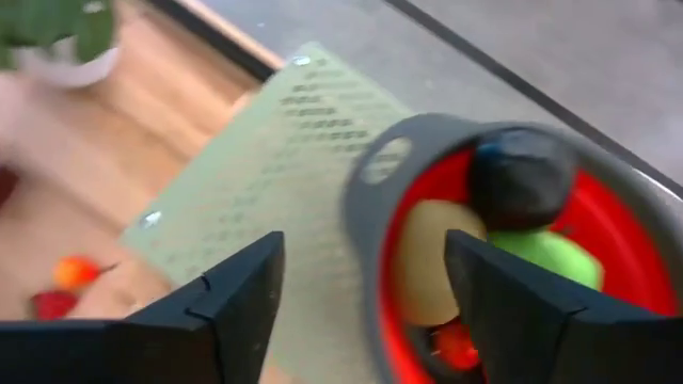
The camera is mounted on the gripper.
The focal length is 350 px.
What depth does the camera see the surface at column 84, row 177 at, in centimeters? The surface at column 84, row 177 sits 37.0 cm from the camera.
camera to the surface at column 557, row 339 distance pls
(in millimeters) The camera sees the surface at column 557, row 339 at a depth of 60 mm.
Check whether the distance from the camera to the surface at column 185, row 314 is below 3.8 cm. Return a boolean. False
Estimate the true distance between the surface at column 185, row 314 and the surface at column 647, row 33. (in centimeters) Taking depth into account, the surface at column 185, row 314 and the surface at column 647, row 33 are 252.5 cm apart.
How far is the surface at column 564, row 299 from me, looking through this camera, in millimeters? The estimated depth of the surface at column 564, row 299 from the camera is 63 mm.
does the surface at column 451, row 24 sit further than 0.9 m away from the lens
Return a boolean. True
